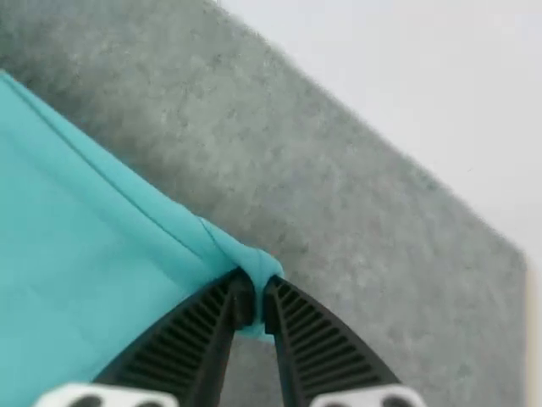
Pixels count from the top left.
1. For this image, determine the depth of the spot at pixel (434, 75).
0.326 m
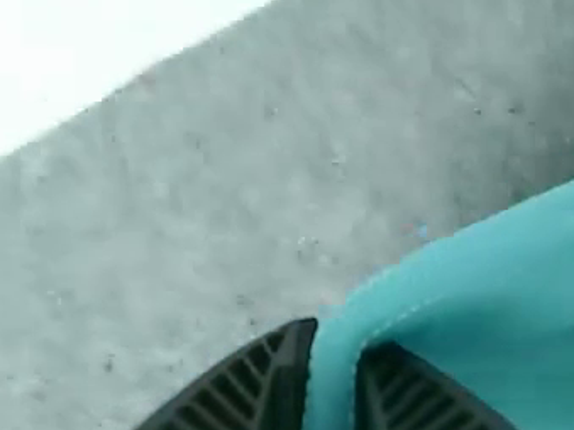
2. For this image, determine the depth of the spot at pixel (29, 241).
0.383 m
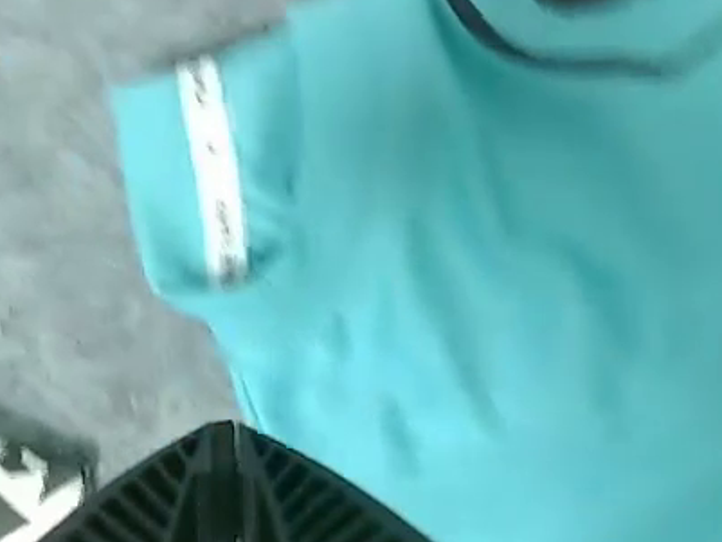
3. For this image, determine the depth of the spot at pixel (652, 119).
0.223 m
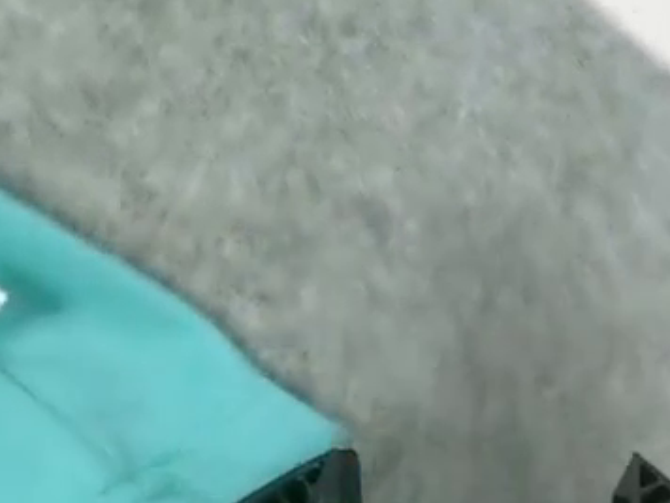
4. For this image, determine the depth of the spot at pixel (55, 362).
0.137 m
